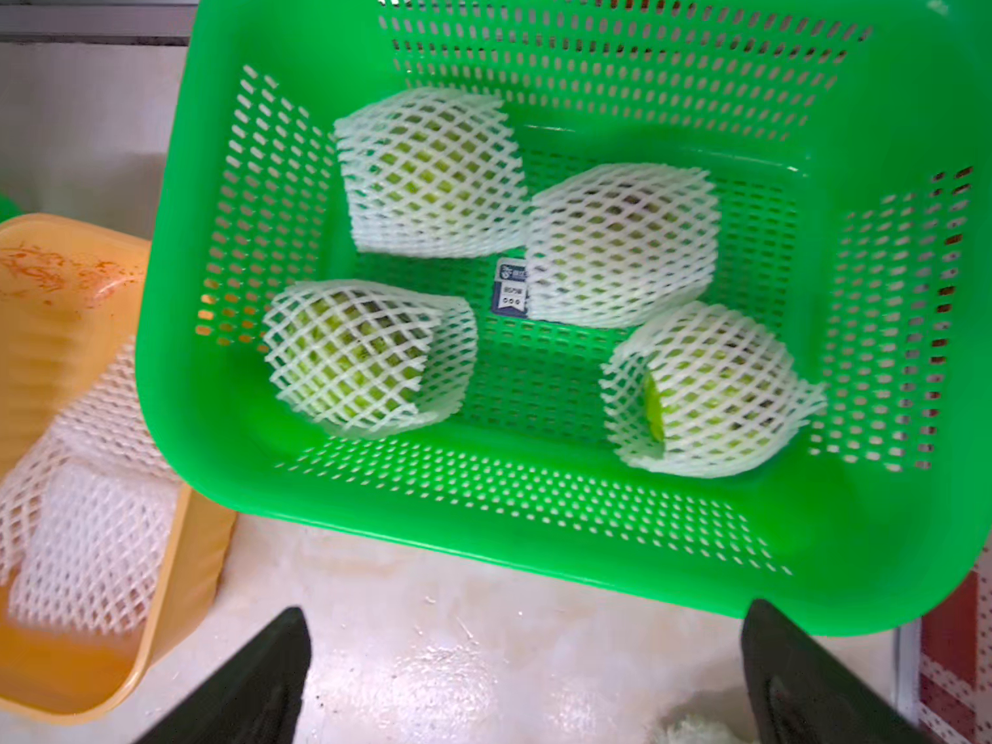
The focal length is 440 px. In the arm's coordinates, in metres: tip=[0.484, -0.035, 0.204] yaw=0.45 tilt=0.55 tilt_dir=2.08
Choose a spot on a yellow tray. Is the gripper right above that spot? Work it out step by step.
Yellow tray: pixel (42, 313)
Spot straight below the gripper: (526, 534)
Error right in the image ≈ -0.312 m
Error up in the image ≈ 0.110 m
Image right, in the arm's axes = (cos(yaw), sin(yaw)) = (cos(0.45), sin(0.45)) = (0.900, 0.435)
Image up, in the arm's axes = (-sin(yaw), cos(yaw)) = (-0.435, 0.900)
Move = error right * image right + error up * image up = -0.312 * (0.900, 0.435) + 0.110 * (-0.435, 0.900) = (-0.329, -0.037) m
Goal = tip + move = (0.484, -0.035) + (-0.329, -0.037) = (0.155, -0.072) m
Distance to move = sqrt((-0.329)^2 + (-0.037)^2) = 0.331 m
Lined up (within 0.02 m)? 0.331 >= 0.02, so no
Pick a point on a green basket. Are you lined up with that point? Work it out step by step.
Green basket: pixel (859, 116)
Spot straight below the gripper: (526, 534)
Error right in the image ≈ 0.174 m
Error up in the image ≈ 0.195 m
Image right, in the arm's axes = (cos(yaw), sin(yaw)) = (cos(0.45), sin(0.45)) = (0.900, 0.435)
Image up, in the arm's axes = (-sin(yaw), cos(yaw)) = (-0.435, 0.900)
Move = error right * image right + error up * image up = 0.174 * (0.900, 0.435) + 0.195 * (-0.435, 0.900) = (0.072, 0.251) m
Goal = tip + move = (0.484, -0.035) + (0.072, 0.251) = (0.556, 0.216) m
Distance to move = sqrt(0.072^2 + 0.251^2) = 0.261 m
Lined up (within 0.02 m)? 0.261 >= 0.02, so no
